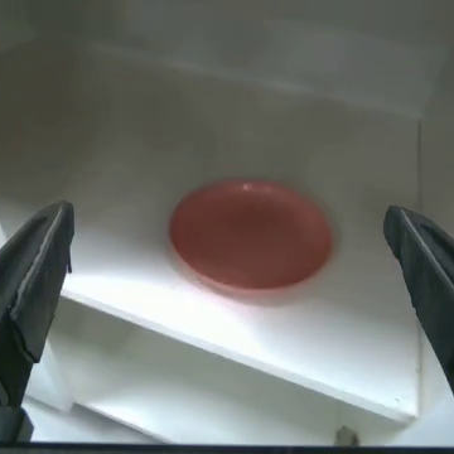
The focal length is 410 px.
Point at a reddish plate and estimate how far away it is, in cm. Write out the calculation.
Location: (249, 231)
Edges: (170, 235), (331, 235)
Span in the image = 331 − 170 = 161 px
Real span ≈ 17.2 cm
Depth = focal length × real span / span in the image = 410 × 17.2 / 161 = 43.8 cm
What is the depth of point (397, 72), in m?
0.639
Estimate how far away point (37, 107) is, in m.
0.650
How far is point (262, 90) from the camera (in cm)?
72.3
